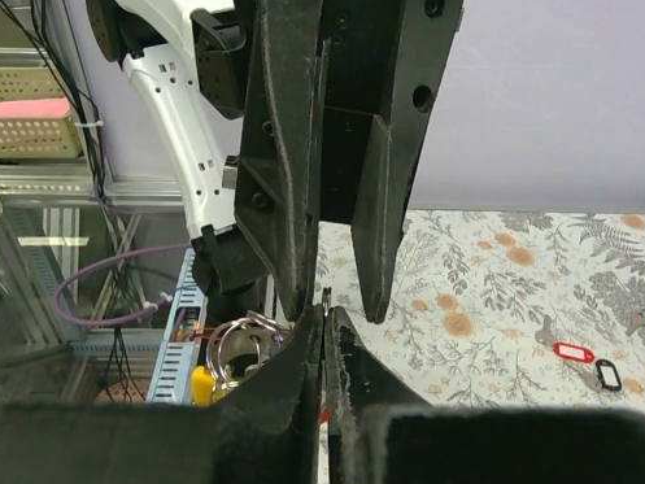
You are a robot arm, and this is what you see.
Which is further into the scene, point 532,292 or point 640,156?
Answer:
Point 640,156
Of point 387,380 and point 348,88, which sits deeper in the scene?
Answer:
Point 348,88
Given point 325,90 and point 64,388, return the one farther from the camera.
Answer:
Point 64,388
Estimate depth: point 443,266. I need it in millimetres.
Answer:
Around 725 millimeters
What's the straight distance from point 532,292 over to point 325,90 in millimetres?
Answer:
Around 601 millimeters
